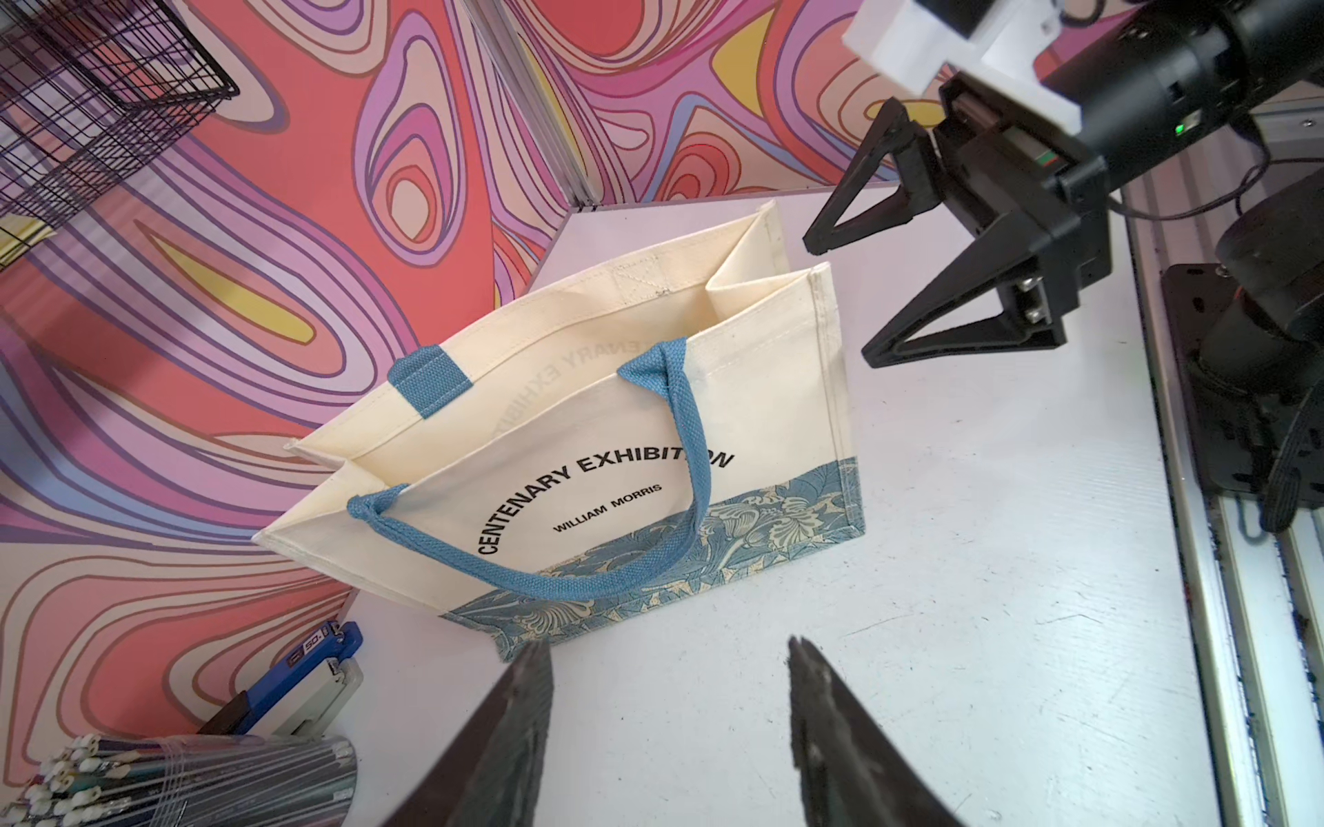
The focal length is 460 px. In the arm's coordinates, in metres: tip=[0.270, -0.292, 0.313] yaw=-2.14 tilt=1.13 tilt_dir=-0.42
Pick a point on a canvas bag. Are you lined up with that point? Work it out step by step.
Canvas bag: at (590, 460)
Going straight down, the gripper lands at: (802, 742)
Error right in the picture ≈ -0.081 m
Error up in the picture ≈ 0.121 m
Picture right, in the arm's axes = (cos(yaw), sin(yaw)) = (cos(-2.14), sin(-2.14)) = (-0.539, -0.842)
Picture up, in the arm's axes = (-sin(yaw), cos(yaw)) = (0.842, -0.539)
Move = error right * picture right + error up * picture up = -0.081 * (-0.539, -0.842) + 0.121 * (0.842, -0.539) = (0.146, 0.003) m
Target = tip + move = (0.270, -0.292) + (0.146, 0.003) = (0.416, -0.289) m
Length of the move = sqrt(0.146^2 + 0.003^2) = 0.146 m
Lined up (within 0.02 m)? 0.146 >= 0.02, so no
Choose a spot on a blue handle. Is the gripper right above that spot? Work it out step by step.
Blue handle: at (655, 371)
Going straight down, the gripper lands at: (802, 742)
Error right in the picture ≈ -0.025 m
Error up in the picture ≈ 0.131 m
Picture right, in the arm's axes = (cos(yaw), sin(yaw)) = (cos(-2.14), sin(-2.14)) = (-0.539, -0.842)
Picture up, in the arm's axes = (-sin(yaw), cos(yaw)) = (0.842, -0.539)
Move = error right * picture right + error up * picture up = -0.025 * (-0.539, -0.842) + 0.131 * (0.842, -0.539) = (0.124, -0.050) m
Target = tip + move = (0.270, -0.292) + (0.124, -0.050) = (0.394, -0.342) m
Length of the move = sqrt(0.124^2 + (-0.050)^2) = 0.134 m
Lined up (within 0.02 m)? 0.134 >= 0.02, so no
